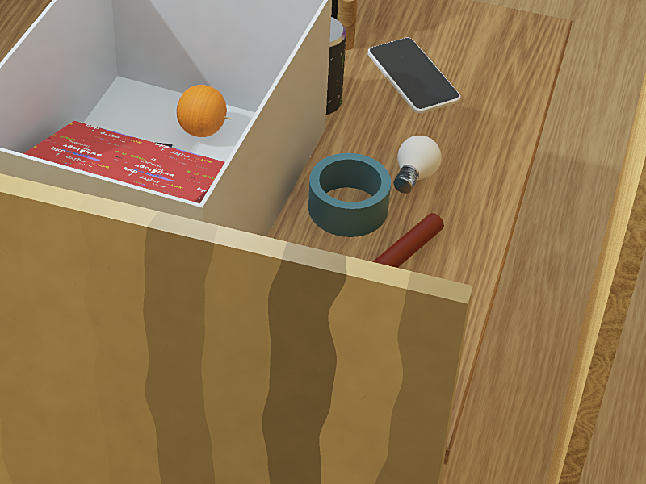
Tell me how far into the scene the surface at (591,204) sits, measured from the camera. Roughly is fine. Use a full sentence. -> The range from the camera to the surface at (591,204) is 2.7 meters.
How far is the bulb at (416,162) from where the picture was taken? Roughly is fine. Use a full sentence. -> The depth of the bulb at (416,162) is 1.8 meters.
Measure the surface at (524,423) to the bulb at (416,162), straight line. Roughly is fine. Use a full sentence. -> The actual distance between the surface at (524,423) and the bulb at (416,162) is close to 0.7 meters.
